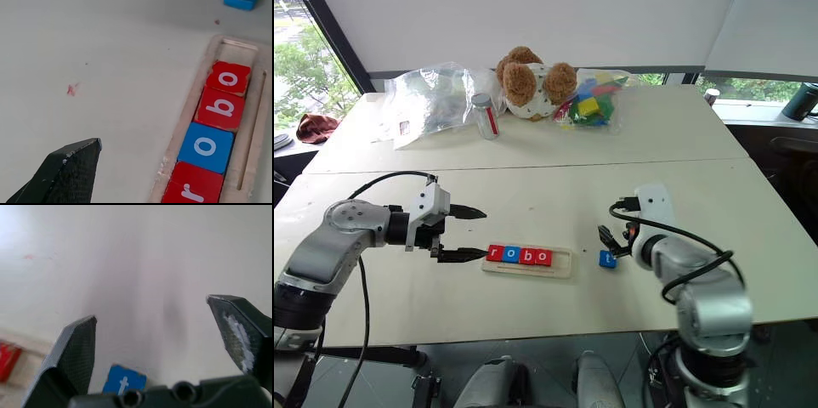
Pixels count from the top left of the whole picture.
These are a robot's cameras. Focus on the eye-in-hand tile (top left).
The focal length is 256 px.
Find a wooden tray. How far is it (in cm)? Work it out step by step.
Pixel: (252, 140)
Opposite edges: (175, 126), (261, 147)
Apparent span = √((261 − 175)² + (147 − 126)²) = 89 px
True span ≈ 6.1 cm
Depth = focal length × true span / apparent span = 256 × 6.1 / 89 = 17.5 cm
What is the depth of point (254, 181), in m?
0.163
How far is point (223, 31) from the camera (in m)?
0.235
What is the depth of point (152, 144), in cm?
18.2
